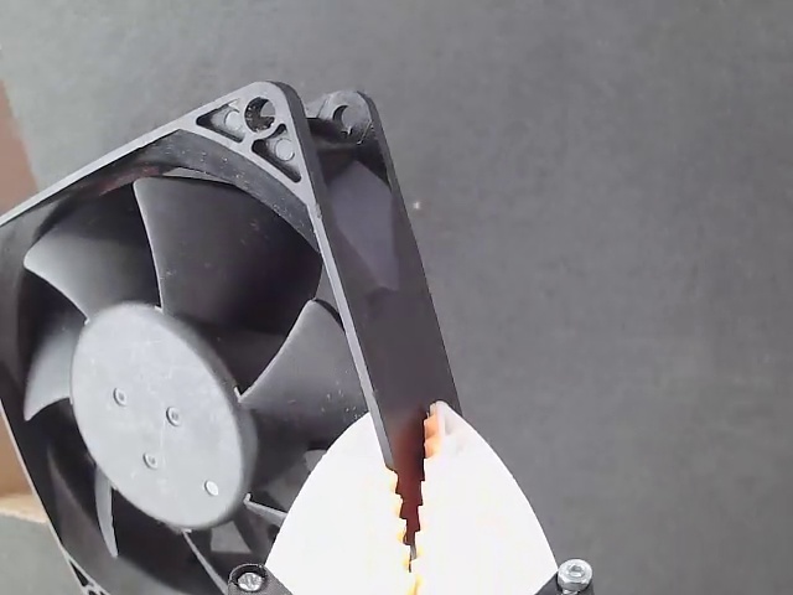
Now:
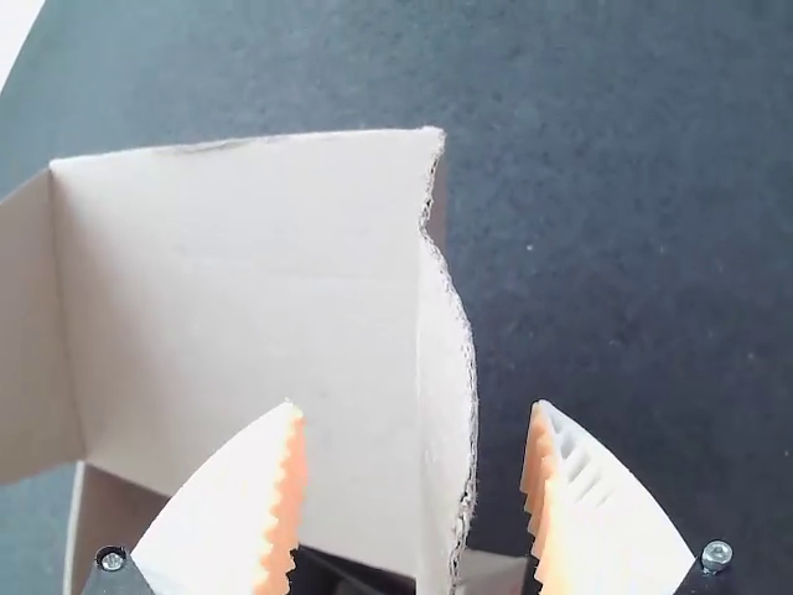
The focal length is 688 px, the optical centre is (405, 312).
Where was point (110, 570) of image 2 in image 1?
on the gripper
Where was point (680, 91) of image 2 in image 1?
out of view
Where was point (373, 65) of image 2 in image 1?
out of view
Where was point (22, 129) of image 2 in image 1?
out of view
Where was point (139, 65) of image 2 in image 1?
out of view
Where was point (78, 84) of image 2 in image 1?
out of view
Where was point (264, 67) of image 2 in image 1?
out of view
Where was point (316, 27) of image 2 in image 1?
out of view
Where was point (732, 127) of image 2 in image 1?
out of view
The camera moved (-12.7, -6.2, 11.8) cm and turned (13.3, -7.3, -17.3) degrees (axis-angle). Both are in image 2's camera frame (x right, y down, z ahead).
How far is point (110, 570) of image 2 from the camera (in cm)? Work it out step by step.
Match in image 1: it moves with the camera, so can't triangulate
Depth by eye ≈ 9.0 cm
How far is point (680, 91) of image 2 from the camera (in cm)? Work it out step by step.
Match in image 1: out of view, so can't triangulate
Depth by eye ≈ 29.3 cm
